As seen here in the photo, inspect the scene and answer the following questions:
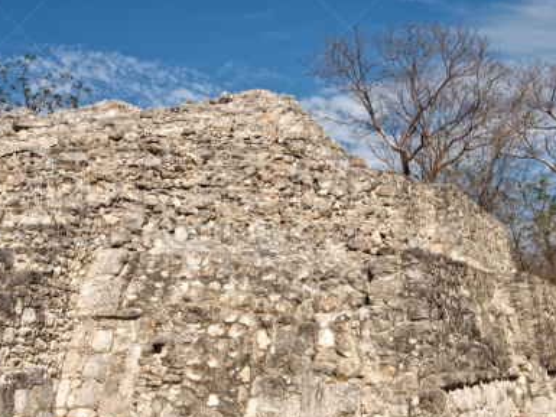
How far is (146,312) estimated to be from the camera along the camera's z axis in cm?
1069

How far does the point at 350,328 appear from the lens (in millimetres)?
10835

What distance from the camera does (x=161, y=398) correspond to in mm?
9804

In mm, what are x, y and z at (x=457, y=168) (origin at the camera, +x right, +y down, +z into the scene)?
(7009, -1615, 30236)

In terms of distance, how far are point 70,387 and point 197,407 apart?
190 centimetres

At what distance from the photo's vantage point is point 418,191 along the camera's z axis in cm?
1415

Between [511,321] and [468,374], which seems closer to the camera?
[468,374]

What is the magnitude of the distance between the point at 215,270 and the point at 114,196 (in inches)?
93.1

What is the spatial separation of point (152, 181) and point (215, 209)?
1.21 metres

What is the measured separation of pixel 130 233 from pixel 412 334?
4578 mm

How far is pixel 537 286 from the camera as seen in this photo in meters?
17.0

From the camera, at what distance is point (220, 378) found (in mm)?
9954

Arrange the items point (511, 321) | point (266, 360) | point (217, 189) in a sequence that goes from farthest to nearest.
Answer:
point (511, 321) > point (217, 189) > point (266, 360)

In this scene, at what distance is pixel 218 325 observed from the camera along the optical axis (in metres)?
10.4

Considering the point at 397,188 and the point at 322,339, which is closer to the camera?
the point at 322,339

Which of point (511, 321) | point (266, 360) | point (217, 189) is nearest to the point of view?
point (266, 360)

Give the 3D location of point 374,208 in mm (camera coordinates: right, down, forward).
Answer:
(1664, -3, 13189)

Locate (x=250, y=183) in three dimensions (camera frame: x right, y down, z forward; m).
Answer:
(-0.50, -0.43, 12.93)

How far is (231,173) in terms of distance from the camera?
12967 mm

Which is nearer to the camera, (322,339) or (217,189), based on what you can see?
(322,339)

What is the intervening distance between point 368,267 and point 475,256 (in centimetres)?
464

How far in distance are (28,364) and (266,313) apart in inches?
134

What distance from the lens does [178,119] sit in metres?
14.1
